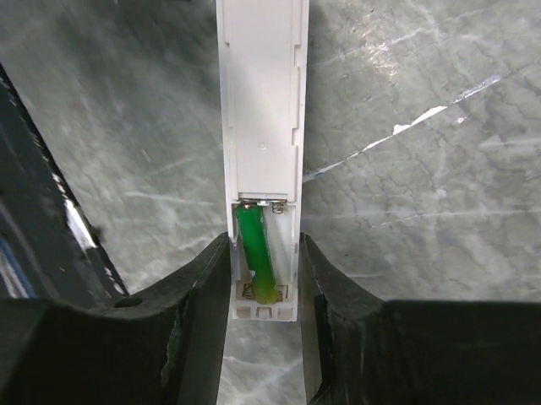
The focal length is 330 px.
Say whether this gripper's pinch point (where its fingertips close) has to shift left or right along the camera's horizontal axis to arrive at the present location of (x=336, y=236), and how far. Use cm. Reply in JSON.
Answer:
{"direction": "right", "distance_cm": 3.4}

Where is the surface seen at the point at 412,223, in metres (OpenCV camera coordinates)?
(0.062, 0.010, 0.150)

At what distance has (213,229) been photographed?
0.568ft

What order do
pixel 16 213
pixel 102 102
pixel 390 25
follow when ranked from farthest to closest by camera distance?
pixel 16 213 → pixel 102 102 → pixel 390 25

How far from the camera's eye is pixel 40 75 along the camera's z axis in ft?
0.598

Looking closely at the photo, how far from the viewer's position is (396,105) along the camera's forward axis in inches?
5.63

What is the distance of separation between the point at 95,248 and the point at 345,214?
5.68 inches

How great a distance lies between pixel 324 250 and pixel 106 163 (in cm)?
12.7

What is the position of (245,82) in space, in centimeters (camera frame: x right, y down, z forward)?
(-1.1, -4.2, 11.6)

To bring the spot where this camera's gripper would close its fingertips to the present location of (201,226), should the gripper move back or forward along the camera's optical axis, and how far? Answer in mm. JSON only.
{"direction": "forward", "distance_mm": 25}

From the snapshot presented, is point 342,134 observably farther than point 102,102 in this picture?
No

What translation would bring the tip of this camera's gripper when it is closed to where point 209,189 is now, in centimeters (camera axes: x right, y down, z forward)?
(-2.9, -2.4, 2.1)

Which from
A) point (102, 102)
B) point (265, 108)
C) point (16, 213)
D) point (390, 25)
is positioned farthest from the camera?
point (16, 213)

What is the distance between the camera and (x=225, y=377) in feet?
0.615

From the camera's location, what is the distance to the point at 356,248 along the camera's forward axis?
0.158 metres

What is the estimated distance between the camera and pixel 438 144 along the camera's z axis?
0.142 m

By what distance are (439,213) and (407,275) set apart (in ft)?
0.107

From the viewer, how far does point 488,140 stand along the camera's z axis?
0.137 meters

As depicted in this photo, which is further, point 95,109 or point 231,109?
point 95,109

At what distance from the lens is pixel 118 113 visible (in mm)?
175

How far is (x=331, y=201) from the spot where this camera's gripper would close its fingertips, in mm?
37

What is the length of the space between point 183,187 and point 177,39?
73 mm

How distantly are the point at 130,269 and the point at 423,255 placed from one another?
15.7 cm

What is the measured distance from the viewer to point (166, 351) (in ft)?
0.214

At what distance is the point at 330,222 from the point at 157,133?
99 mm

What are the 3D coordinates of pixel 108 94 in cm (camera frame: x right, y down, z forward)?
(-8.9, -5.6, 17.4)

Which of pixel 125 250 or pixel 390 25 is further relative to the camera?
pixel 125 250
